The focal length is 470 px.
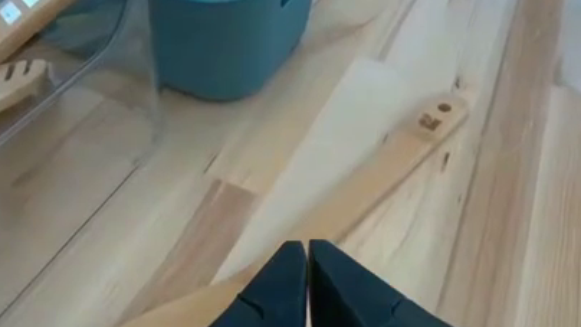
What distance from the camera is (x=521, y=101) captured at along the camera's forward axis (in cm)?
31.6

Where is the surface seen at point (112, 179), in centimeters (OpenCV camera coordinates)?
(-10.0, 0.9, 25.6)

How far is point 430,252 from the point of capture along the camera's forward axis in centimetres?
23.4

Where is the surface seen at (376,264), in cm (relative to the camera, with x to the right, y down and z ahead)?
(4.1, 4.9, 22.8)

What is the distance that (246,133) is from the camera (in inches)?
11.22

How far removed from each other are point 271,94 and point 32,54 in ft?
0.55

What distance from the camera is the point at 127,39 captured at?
0.23 metres

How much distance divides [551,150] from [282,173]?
16.2 cm

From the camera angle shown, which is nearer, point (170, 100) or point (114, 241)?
point (114, 241)

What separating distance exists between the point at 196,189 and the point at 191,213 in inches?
0.66

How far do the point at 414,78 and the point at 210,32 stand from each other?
5.93 inches

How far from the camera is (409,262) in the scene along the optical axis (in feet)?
0.75

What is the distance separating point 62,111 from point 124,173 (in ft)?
0.24

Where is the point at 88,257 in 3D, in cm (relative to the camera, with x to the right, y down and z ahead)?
(-9.9, 4.6, 22.2)

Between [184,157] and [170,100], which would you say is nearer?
[184,157]

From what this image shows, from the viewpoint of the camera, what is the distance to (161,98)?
30.4 centimetres

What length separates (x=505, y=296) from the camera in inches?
8.64

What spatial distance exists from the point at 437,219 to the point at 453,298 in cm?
4.5

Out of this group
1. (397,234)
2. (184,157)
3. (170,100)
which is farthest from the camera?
(170,100)

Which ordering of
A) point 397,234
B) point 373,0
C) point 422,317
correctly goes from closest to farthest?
point 422,317 → point 397,234 → point 373,0

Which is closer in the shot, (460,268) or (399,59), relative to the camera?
(460,268)

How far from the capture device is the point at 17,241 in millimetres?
226

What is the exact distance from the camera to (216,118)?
0.29 metres
